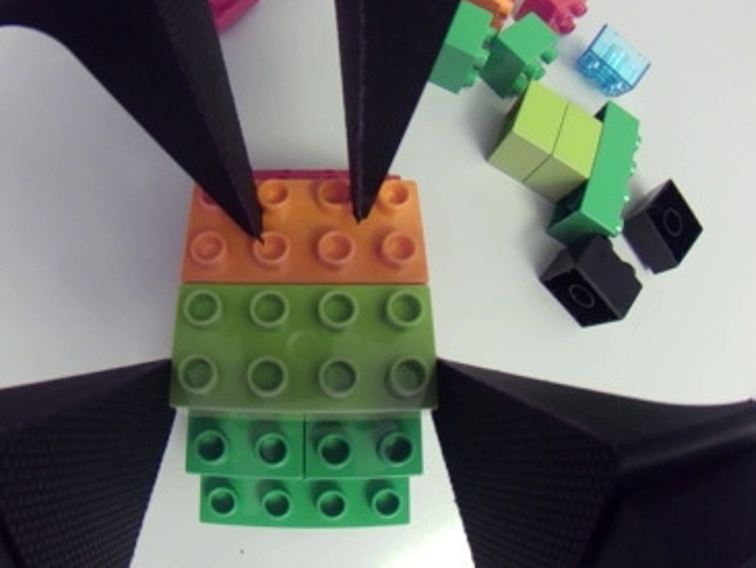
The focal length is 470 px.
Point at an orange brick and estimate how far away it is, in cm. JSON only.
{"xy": [317, 248], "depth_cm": 12.2}
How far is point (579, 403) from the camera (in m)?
0.06
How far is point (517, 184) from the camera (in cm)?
19.7
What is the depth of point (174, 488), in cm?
16.4
